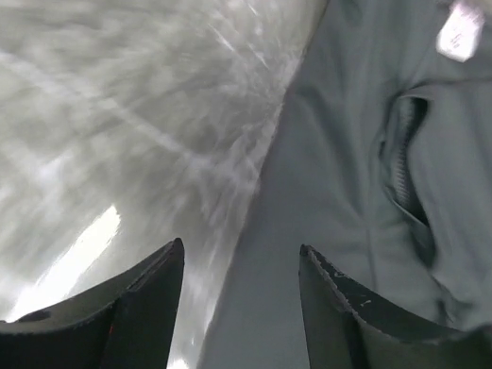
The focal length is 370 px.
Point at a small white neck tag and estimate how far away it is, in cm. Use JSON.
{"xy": [459, 36], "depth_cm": 23.8}
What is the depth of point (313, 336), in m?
0.114
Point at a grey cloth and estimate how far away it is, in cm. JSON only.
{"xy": [484, 149], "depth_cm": 24.5}
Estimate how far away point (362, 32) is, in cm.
21.5
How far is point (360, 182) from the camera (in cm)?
22.2
